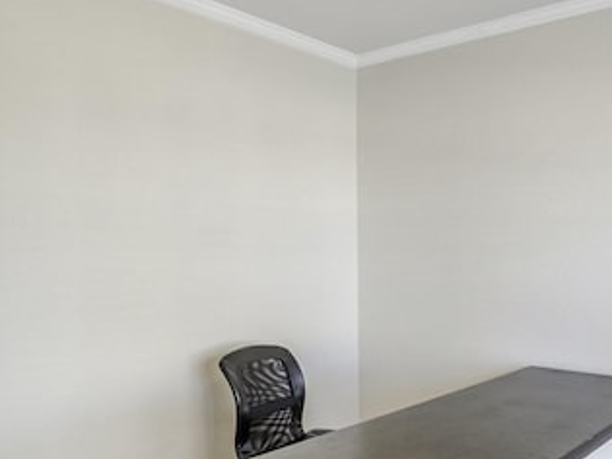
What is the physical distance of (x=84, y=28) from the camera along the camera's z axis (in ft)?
8.74

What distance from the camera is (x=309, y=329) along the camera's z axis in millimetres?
3439

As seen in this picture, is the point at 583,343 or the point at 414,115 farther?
the point at 414,115

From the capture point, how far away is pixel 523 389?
2.34 metres

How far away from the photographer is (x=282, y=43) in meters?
3.36

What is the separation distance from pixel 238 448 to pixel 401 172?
1715mm

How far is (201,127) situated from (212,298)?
797 millimetres

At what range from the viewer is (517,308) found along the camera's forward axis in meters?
2.92

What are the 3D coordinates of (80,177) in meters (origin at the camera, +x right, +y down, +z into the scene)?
(-0.86, -0.20, 2.64)

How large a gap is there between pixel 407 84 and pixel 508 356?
161 cm

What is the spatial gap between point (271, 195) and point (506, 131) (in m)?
1.25

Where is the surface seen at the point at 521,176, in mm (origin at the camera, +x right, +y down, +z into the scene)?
(1073, -267, 2938)

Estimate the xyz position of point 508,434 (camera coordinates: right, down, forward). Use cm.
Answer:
(61, 62, 177)

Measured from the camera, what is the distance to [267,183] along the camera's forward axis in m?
3.27

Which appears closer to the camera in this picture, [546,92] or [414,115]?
[546,92]

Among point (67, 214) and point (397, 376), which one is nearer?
point (67, 214)

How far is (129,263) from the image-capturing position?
2751mm

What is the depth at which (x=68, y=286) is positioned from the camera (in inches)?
102

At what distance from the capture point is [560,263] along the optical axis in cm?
276

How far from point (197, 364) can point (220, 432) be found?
363 mm

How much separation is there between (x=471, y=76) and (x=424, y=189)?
0.65 metres
